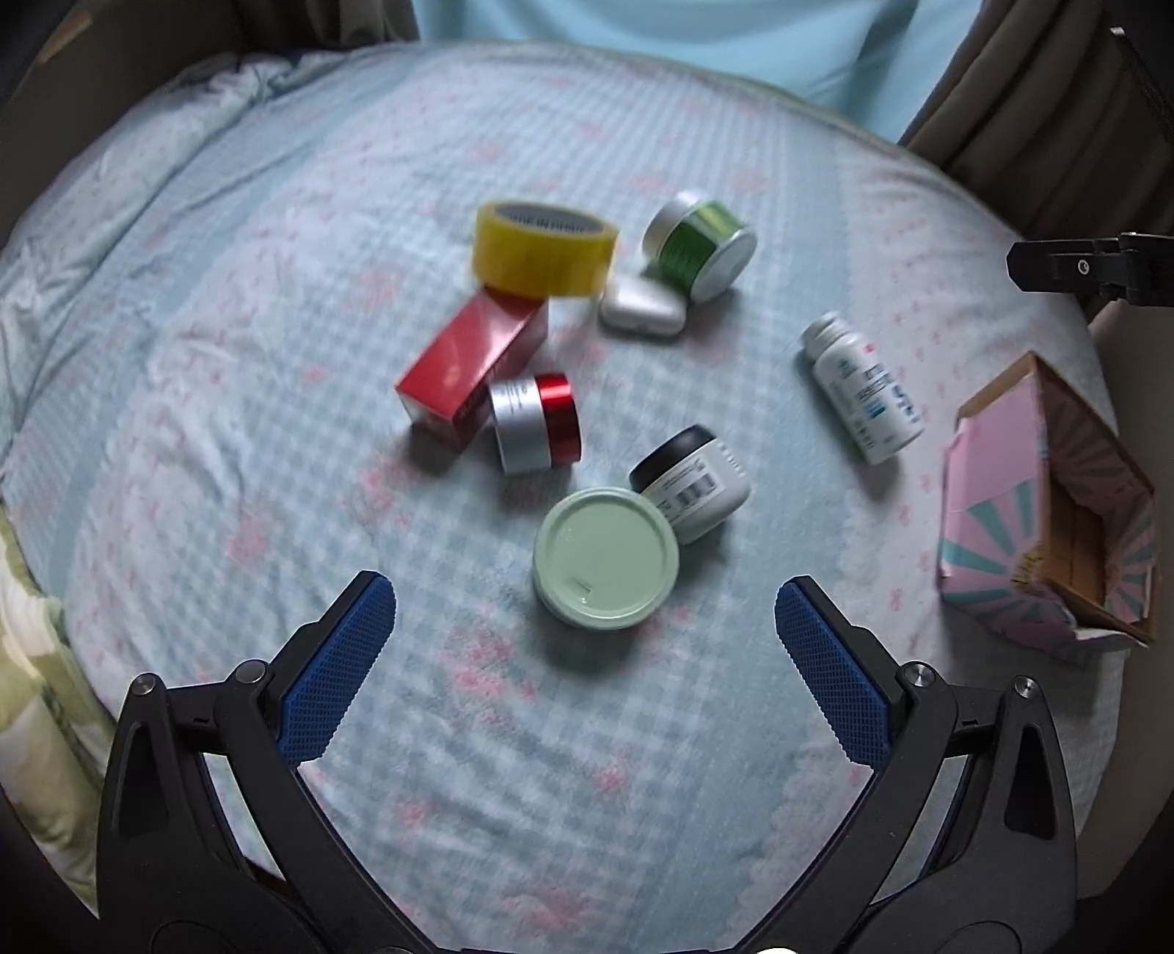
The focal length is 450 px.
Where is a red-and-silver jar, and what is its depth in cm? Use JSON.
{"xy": [534, 424], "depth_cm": 21.8}
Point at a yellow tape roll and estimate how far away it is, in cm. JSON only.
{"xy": [544, 248], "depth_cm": 23.7}
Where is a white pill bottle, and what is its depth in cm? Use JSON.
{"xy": [864, 390], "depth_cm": 25.1}
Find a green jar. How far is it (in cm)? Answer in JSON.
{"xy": [701, 244], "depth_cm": 26.5}
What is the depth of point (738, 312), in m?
0.305
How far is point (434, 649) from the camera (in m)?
0.204
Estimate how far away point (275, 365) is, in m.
0.265
